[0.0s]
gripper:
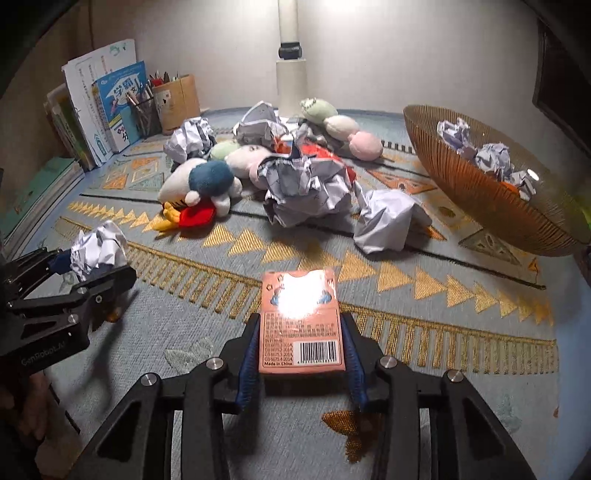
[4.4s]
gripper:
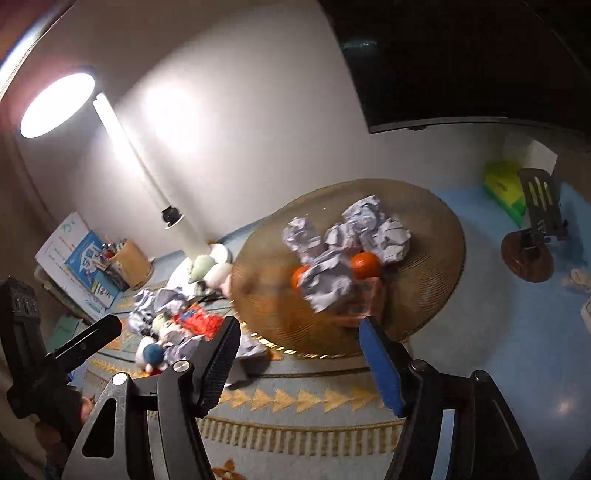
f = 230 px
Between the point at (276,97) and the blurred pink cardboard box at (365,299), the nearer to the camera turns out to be the blurred pink cardboard box at (365,299).
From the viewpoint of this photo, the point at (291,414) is 192 millimetres away.
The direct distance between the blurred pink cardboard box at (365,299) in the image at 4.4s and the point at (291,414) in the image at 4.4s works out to 140 millimetres.
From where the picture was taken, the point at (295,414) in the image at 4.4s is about 190 millimetres away.
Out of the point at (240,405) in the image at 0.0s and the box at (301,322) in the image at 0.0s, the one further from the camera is the box at (301,322) in the image at 0.0s.
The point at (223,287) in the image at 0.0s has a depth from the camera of 144 millimetres.
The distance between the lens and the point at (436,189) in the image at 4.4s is 354 millimetres.
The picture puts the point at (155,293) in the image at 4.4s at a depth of 456 millimetres.
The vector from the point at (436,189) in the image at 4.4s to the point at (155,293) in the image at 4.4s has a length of 635 millimetres.
